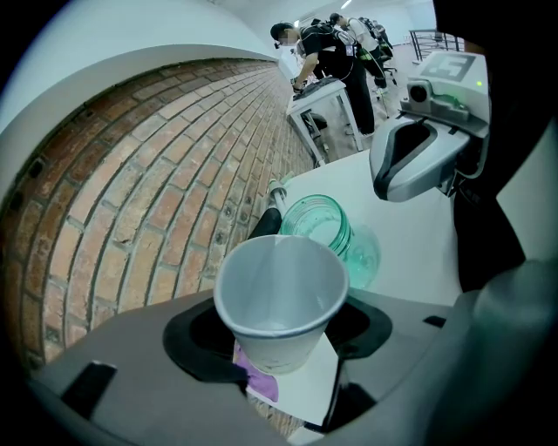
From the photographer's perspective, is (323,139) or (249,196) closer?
(249,196)

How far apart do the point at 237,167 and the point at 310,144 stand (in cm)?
114.4

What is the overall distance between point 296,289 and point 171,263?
30.0 cm

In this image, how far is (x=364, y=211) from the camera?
30.1cm

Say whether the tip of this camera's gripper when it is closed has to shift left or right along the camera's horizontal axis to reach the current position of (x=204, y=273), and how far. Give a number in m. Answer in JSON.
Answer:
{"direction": "left", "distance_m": 0.193}

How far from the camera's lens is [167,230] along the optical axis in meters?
0.257

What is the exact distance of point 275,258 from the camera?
0.103 m

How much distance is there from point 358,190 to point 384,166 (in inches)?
11.25

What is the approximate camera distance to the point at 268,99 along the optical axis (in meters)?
0.911

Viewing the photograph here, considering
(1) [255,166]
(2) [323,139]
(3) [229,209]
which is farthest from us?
(2) [323,139]

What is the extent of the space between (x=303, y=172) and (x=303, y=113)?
67.0 cm

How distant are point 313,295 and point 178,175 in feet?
1.312

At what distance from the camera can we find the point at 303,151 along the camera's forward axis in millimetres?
1264

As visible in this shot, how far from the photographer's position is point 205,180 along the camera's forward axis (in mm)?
362

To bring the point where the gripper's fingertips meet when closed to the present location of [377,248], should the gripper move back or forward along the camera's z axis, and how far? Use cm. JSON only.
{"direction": "forward", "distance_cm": 13.7}

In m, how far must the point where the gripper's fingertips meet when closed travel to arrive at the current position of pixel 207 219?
0.316

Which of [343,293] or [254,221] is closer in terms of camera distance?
[343,293]

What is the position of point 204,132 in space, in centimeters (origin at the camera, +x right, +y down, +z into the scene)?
(-25.2, -31.5, 38.0)

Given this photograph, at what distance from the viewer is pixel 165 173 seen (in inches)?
10.53

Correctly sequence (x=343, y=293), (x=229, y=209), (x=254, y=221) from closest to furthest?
(x=343, y=293), (x=229, y=209), (x=254, y=221)

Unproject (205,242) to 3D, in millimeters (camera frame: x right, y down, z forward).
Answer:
(-190, 57, 329)

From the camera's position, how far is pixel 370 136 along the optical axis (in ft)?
3.902

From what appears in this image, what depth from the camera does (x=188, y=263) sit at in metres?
0.280

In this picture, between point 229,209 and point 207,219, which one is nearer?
point 207,219

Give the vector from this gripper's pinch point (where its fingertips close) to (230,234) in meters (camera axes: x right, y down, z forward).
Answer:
(-0.149, -0.012, 0.289)

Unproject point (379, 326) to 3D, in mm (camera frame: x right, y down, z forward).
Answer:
(48, 48, 42)

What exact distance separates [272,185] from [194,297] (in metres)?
0.455
